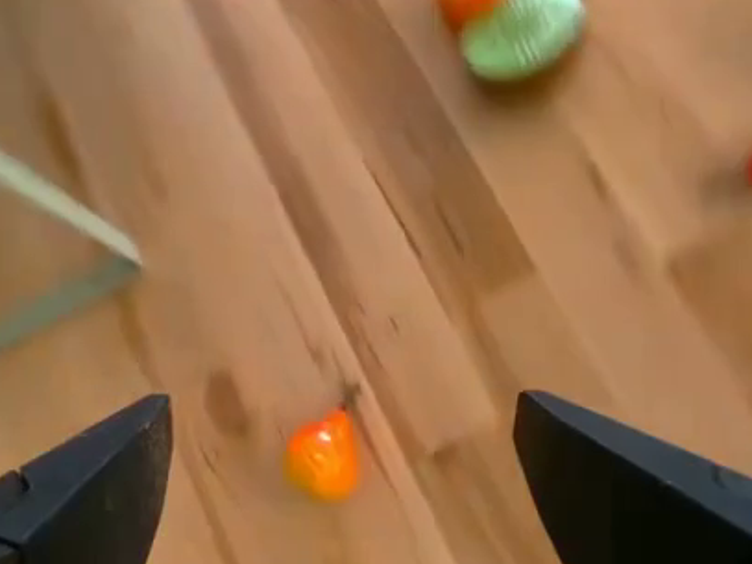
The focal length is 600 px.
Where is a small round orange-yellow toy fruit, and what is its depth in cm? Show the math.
Pixel: (320, 450)
Opposite edges: (322, 420), (322, 498)
Apparent size = 498 - 420 = 78 px
Actual size ≈ 3.1 cm
Depth = focal length × actual size / apparent size = 600 × 3.1 / 78 = 23.8 cm
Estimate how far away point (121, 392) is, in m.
0.293
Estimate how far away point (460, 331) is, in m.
0.262
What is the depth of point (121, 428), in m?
0.087
